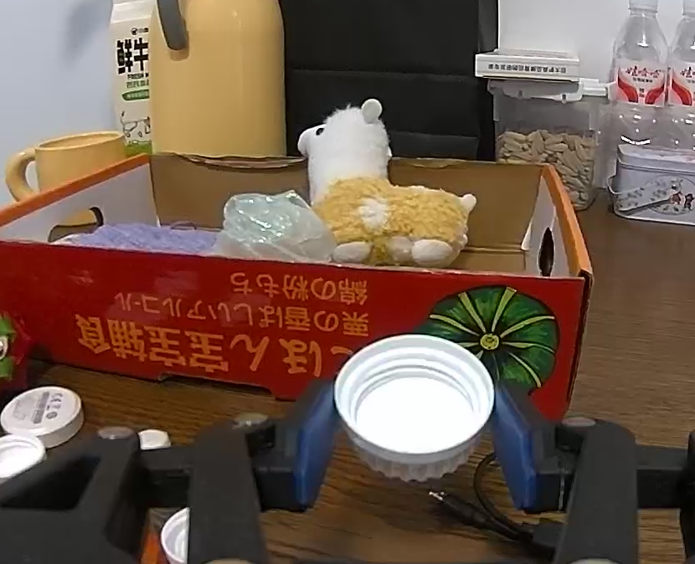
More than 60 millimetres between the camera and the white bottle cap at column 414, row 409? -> Yep
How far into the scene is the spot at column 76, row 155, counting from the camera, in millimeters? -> 543 millimetres
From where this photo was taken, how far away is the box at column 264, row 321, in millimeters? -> 268 millimetres
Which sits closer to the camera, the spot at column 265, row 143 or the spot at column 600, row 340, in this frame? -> The spot at column 600, row 340
